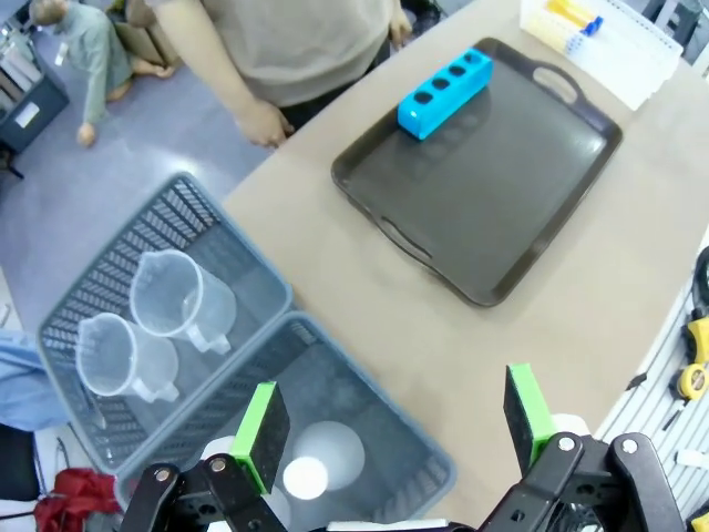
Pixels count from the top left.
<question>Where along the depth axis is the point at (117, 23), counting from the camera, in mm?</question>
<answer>1595 mm</answer>
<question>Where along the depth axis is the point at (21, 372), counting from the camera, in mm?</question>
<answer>986 mm</answer>
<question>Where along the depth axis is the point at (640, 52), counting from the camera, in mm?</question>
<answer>584 mm</answer>
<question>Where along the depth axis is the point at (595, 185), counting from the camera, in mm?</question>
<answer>523 mm</answer>
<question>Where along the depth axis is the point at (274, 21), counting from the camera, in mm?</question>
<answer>533 mm</answer>
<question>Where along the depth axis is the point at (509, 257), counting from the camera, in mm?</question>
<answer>501 mm</answer>
